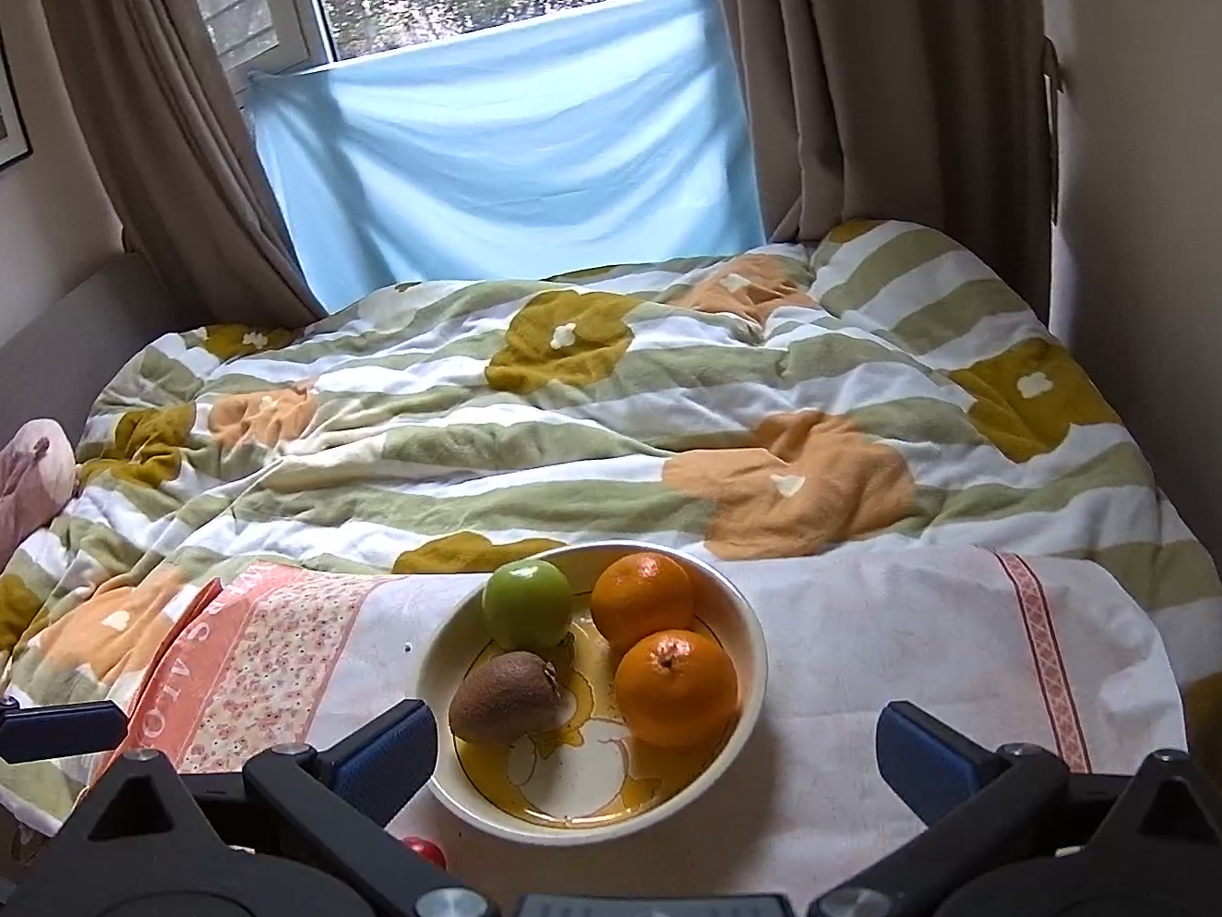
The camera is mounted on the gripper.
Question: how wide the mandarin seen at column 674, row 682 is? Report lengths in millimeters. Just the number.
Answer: 60

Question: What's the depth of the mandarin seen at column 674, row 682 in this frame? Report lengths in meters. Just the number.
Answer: 0.323

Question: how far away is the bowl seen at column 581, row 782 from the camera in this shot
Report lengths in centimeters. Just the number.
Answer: 34.4

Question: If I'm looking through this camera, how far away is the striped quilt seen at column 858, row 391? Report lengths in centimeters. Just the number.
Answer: 82.3

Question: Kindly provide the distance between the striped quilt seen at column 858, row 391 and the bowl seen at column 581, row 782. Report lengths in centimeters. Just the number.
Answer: 64.7

